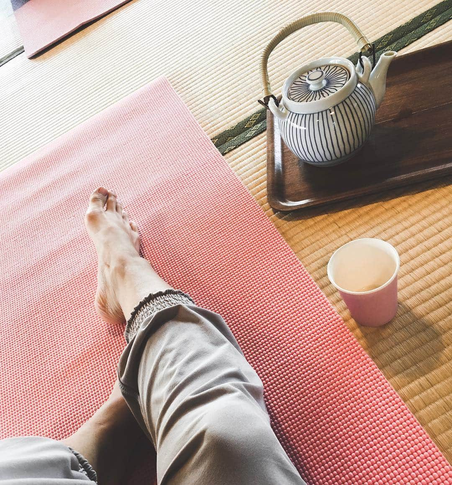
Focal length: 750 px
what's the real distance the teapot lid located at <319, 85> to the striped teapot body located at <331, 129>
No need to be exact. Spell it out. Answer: five centimetres
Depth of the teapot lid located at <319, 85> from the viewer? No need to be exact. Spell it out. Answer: ninety centimetres
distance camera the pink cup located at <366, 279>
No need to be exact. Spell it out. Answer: eighty-eight centimetres
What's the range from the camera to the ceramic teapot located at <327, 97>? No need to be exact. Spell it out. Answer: eighty-nine centimetres
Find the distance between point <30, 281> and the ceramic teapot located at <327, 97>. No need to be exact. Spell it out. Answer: fifty-two centimetres
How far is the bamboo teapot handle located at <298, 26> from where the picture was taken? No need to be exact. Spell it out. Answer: ninety-five centimetres
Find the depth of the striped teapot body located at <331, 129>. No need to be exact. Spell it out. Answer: ninety-one centimetres
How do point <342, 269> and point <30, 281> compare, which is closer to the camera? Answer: point <342, 269>
